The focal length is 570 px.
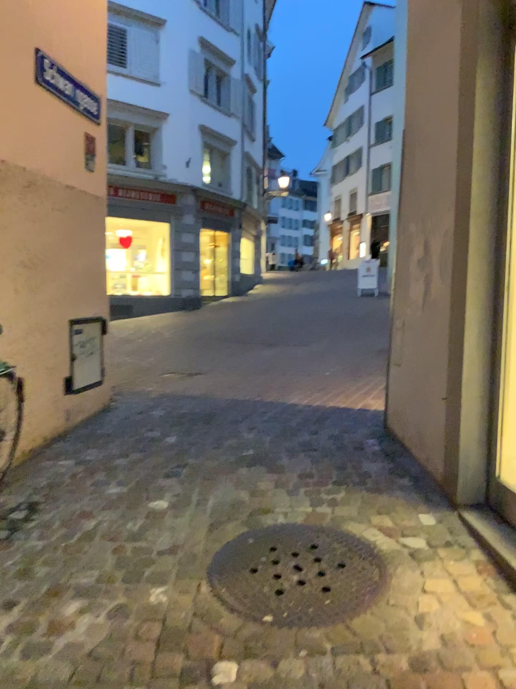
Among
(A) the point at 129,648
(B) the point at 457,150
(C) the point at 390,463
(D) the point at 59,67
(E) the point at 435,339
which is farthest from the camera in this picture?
(D) the point at 59,67

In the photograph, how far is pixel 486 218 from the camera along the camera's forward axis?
2539 mm

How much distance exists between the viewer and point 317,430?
3.96 meters

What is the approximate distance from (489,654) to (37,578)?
1.61 meters

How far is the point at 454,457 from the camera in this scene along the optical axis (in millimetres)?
2684

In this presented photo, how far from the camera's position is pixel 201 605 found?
2037 millimetres

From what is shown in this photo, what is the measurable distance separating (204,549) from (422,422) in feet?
4.65

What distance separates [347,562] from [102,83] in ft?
13.6

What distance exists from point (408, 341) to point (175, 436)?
1.68 m

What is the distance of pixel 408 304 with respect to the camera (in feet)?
10.8

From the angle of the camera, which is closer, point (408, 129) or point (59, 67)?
point (408, 129)

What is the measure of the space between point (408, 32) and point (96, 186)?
8.42ft

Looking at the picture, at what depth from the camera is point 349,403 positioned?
14.7 ft

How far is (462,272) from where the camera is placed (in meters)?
2.61

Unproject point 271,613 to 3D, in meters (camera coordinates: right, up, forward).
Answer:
(0.05, -0.96, 1.99)

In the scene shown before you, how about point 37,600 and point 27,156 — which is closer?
point 37,600

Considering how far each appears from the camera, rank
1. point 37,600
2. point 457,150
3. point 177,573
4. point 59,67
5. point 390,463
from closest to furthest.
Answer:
point 37,600 → point 177,573 → point 457,150 → point 390,463 → point 59,67

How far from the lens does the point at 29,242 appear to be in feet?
11.5

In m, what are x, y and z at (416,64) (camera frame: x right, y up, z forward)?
(0.84, 1.44, 3.04)

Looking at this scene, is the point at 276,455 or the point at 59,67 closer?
the point at 276,455

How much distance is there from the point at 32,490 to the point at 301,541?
1.45 metres

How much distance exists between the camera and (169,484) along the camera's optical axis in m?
3.08

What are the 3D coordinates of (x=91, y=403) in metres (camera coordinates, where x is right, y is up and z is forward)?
(-1.29, -0.52, 4.48)
